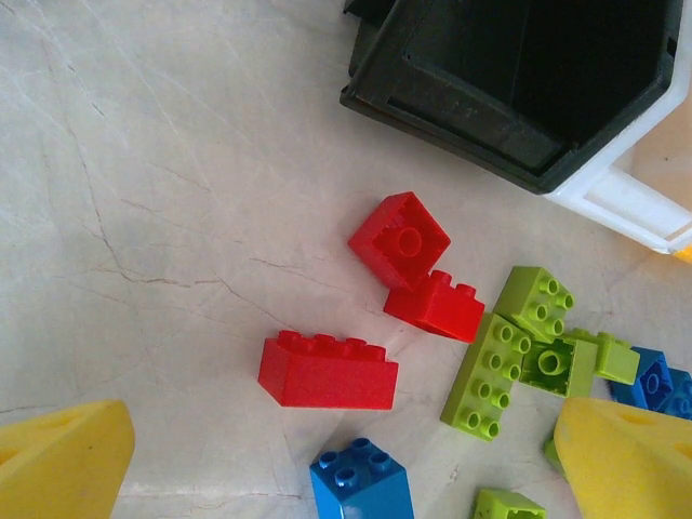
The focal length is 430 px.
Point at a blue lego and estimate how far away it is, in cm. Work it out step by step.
Position in the image: (362, 480)
Opposite edges: (310, 478), (407, 478)
Size in the image = 407 − 310 = 97 px
Actual size ≈ 4.2 cm
Distance = focal length × actual size / size in the image = 430 × 4.2 / 97 = 18.6 cm
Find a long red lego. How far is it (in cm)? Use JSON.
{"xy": [327, 371], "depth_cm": 15.8}
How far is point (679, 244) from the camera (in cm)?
25.7
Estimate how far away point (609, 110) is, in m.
0.183
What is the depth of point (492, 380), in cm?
22.5
